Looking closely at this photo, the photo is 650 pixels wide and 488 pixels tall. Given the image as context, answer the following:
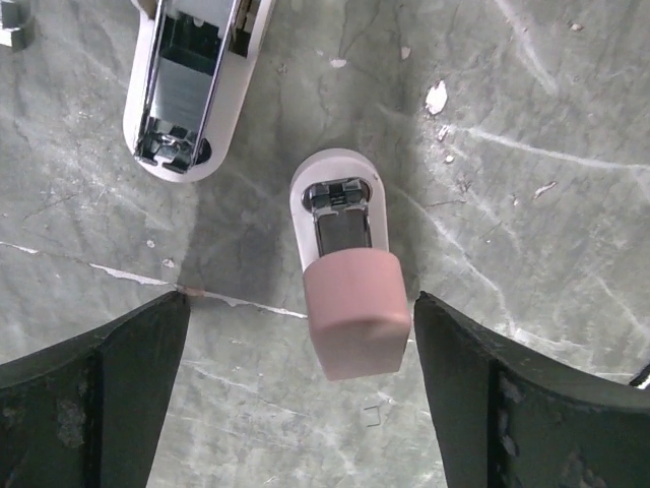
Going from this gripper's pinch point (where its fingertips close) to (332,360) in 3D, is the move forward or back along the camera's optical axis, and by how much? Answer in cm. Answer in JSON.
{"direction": "back", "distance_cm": 2.5}

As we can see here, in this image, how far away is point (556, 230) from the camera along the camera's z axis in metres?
0.145

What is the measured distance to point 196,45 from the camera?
9.4 cm

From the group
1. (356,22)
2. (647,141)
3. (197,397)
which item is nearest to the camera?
(356,22)

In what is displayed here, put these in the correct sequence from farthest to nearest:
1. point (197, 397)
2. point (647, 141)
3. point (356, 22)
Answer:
point (197, 397) → point (647, 141) → point (356, 22)

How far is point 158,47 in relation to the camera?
0.094m

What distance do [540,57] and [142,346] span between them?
12.9 centimetres

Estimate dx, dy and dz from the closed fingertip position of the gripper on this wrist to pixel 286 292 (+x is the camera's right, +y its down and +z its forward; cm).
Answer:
(-0.4, -0.2, 0.3)

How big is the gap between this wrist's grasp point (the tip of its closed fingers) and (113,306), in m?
0.065

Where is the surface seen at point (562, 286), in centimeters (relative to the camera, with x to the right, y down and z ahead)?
(8.5, 1.5, 15.8)

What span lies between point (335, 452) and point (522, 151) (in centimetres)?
15.2

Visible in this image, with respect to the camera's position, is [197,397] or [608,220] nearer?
[608,220]

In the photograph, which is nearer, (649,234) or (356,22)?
(356,22)

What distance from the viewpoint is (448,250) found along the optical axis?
0.482 ft

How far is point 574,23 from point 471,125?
0.112 ft

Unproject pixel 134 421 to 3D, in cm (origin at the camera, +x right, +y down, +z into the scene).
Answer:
(-4.7, 4.4, 10.6)

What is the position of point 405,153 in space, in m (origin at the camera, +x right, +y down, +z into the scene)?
(0.023, -0.026, 0.128)

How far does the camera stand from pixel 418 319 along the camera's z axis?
0.140 m

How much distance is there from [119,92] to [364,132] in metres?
0.067

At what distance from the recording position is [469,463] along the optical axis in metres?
0.095

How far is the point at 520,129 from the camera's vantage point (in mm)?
127

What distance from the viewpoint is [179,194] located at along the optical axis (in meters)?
0.131

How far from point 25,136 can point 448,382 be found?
13.1 centimetres

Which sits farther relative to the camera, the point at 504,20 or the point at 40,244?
the point at 40,244

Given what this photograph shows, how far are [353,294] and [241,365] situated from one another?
0.245ft

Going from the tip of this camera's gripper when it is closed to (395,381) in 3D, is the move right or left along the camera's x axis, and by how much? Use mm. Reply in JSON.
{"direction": "right", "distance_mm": 38}

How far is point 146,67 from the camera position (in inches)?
4.04
